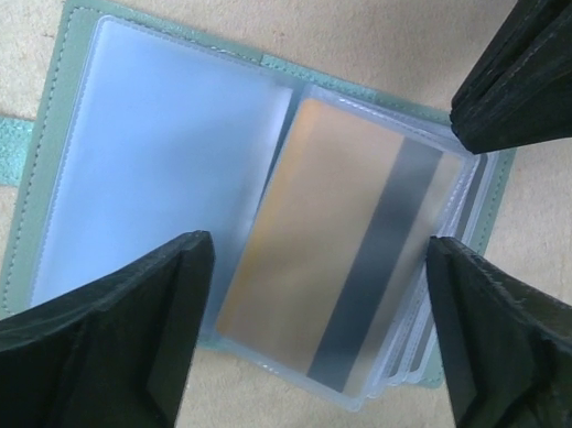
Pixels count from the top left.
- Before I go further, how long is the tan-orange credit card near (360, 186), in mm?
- Roughly 80 mm
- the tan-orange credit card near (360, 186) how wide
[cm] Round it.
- Roughly 5 cm
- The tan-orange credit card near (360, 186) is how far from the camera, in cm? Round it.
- Roughly 14 cm
